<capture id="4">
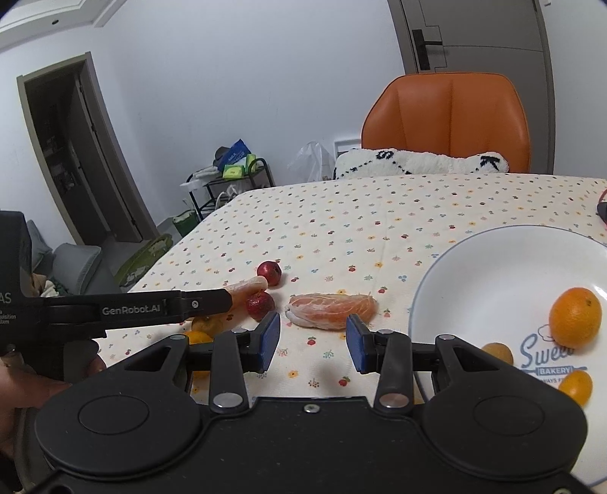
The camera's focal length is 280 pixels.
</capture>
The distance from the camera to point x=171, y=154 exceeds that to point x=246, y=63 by 63.1 cm.
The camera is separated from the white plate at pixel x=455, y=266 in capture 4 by 18.7 cm.
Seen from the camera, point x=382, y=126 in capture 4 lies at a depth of 71.4 cm.
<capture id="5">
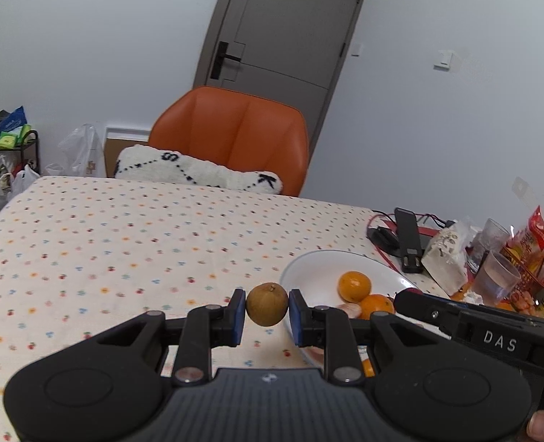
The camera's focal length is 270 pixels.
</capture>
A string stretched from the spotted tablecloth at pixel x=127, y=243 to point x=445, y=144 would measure 109.9 cm.
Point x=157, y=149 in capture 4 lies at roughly 212.6 cm from the camera.
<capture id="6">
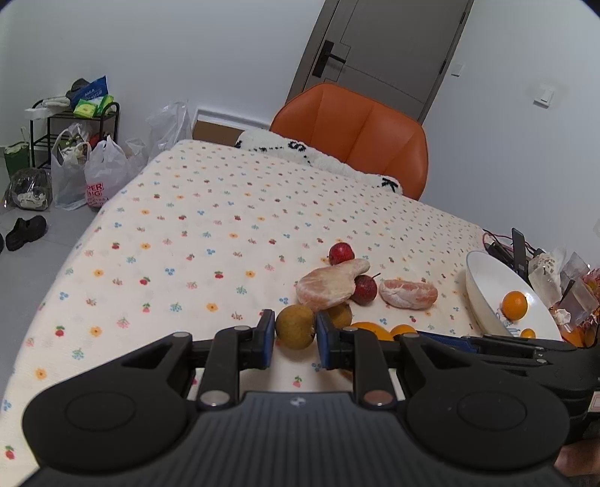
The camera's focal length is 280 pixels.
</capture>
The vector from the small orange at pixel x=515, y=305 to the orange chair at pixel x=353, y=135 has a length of 67.4 cm.
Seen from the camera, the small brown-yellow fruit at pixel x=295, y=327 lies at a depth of 14.8 cm.
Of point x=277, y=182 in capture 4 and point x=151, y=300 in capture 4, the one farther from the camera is point x=277, y=182 in capture 4.
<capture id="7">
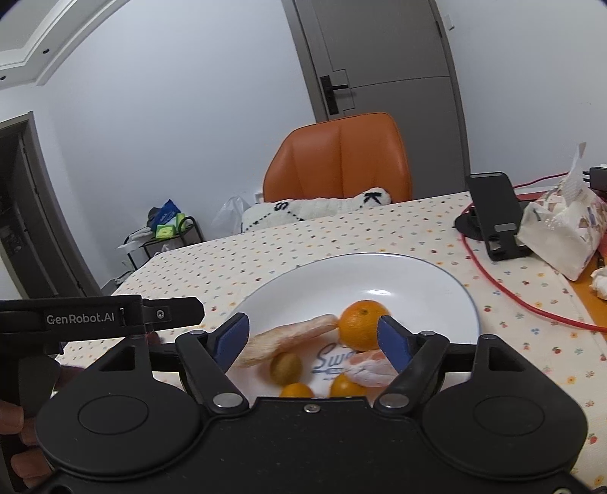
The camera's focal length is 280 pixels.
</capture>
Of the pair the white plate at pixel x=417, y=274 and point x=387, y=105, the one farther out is point x=387, y=105.
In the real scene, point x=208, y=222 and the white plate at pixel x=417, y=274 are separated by 189.7 cm, point to point.
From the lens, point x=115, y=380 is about 5.4 cm away.
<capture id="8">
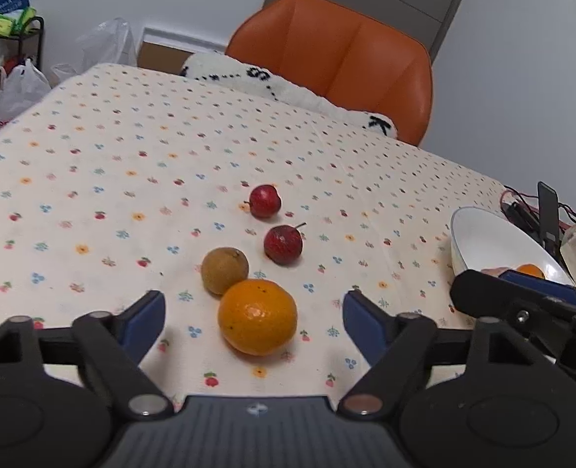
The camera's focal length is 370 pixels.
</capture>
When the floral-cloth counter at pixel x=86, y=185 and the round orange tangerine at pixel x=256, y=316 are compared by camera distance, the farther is the floral-cloth counter.
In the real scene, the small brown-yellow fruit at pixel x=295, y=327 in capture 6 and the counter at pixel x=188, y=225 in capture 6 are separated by 14.8 cm, point to point.
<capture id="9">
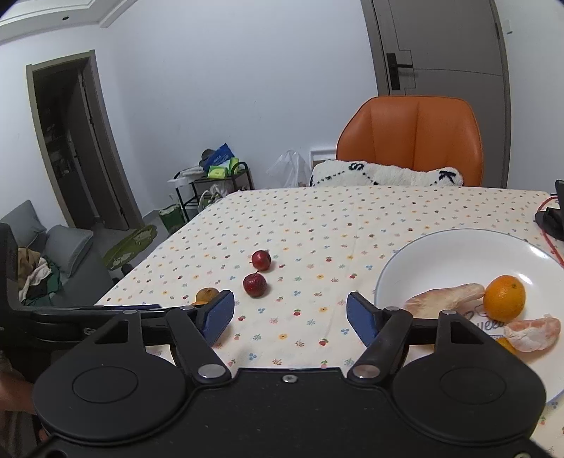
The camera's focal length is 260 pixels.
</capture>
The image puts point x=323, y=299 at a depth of 25.5 cm.
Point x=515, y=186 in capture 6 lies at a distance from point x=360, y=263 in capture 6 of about 116.5 cm.
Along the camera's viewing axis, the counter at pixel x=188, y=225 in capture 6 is 23.9 cm out.
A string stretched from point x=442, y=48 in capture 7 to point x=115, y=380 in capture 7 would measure 184.5 cm.
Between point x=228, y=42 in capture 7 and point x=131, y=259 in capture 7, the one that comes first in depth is point x=228, y=42 in capture 7.
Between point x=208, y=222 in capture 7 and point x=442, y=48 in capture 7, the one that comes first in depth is point x=442, y=48 in capture 7.
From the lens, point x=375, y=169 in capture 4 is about 67.8 cm away.
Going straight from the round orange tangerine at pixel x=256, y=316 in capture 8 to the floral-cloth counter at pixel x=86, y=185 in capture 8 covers 15.5 cm.
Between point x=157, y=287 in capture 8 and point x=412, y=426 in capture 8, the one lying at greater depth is point x=157, y=287 in capture 8.
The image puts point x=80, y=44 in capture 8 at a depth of 113.6 cm.
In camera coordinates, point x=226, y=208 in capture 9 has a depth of 51.8 cm.
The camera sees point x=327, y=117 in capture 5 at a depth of 169.8 cm.
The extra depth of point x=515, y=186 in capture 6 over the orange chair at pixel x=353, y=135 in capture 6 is 12.8 cm.
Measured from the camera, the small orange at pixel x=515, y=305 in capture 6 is 27.9 cm away.
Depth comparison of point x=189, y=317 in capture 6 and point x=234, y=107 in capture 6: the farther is point x=234, y=107 in capture 6.
